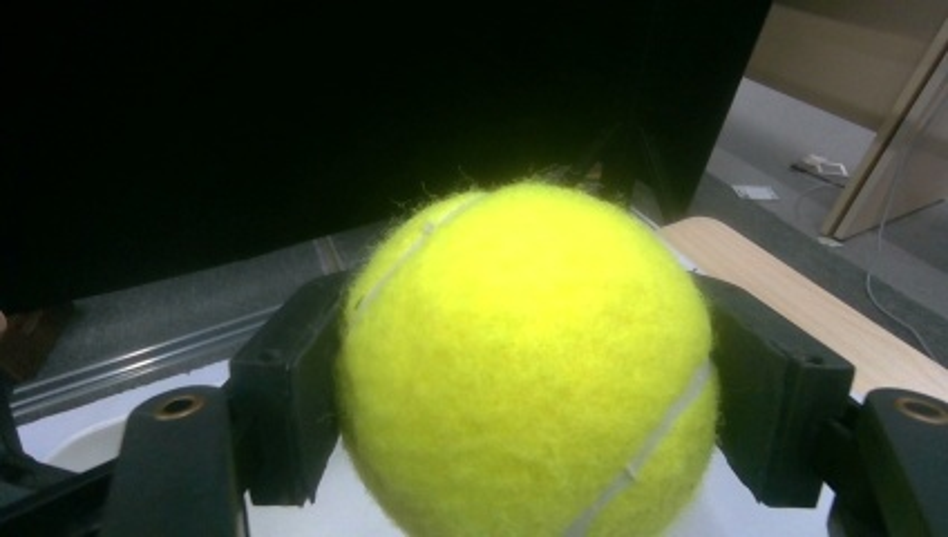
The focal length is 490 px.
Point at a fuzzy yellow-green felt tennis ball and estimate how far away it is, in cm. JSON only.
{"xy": [526, 370], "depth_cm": 6.7}
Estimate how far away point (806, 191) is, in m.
1.681
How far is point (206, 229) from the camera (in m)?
1.113
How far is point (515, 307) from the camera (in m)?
0.068
